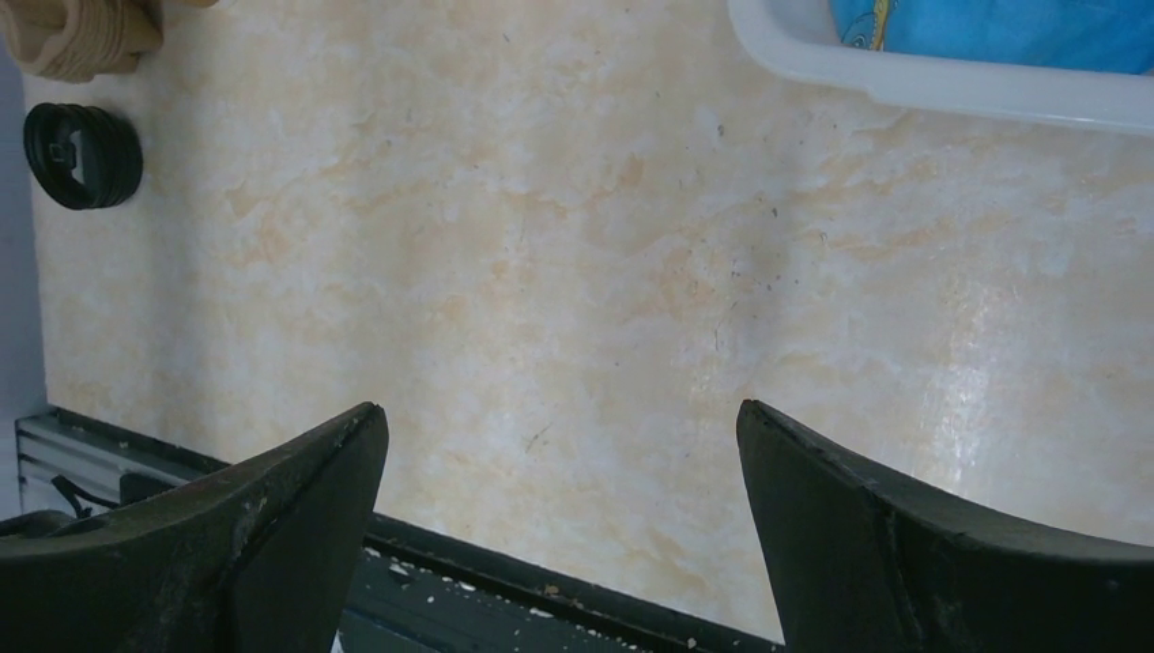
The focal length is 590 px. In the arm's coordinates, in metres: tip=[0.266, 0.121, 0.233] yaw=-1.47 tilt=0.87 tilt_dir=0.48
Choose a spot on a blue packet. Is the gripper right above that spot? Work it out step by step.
Blue packet: pixel (1083, 34)
Going straight down, the gripper lands at: (717, 340)
Error right in the image ≈ 0.153 m
Error up in the image ≈ 0.135 m
Image right, in the arm's axes = (cos(yaw), sin(yaw)) = (cos(-1.47), sin(-1.47)) = (0.101, -0.995)
Image up, in the arm's axes = (-sin(yaw), cos(yaw)) = (0.995, 0.101)
Move = error right * image right + error up * image up = 0.153 * (0.101, -0.995) + 0.135 * (0.995, 0.101) = (0.150, -0.139) m
Goal = tip + move = (0.266, 0.121) + (0.150, -0.139) = (0.416, -0.018) m
Distance to move = sqrt(0.150^2 + (-0.139)^2) = 0.205 m
Lined up (within 0.02 m)? 0.205 >= 0.02, so no
